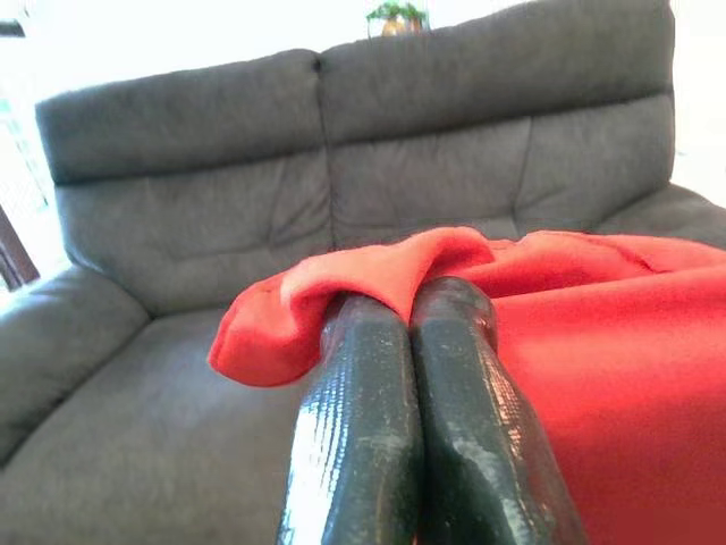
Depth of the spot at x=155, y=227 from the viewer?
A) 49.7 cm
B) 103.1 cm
B) 103.1 cm
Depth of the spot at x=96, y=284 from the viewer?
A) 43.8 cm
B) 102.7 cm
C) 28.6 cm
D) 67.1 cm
B) 102.7 cm
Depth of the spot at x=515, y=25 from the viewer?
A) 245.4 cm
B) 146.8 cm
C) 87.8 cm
C) 87.8 cm
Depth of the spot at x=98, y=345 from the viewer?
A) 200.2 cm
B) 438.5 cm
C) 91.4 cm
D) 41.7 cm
C) 91.4 cm
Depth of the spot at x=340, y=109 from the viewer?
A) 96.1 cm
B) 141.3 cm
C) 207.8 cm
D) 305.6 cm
A) 96.1 cm
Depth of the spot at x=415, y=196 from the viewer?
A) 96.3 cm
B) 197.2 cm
A) 96.3 cm
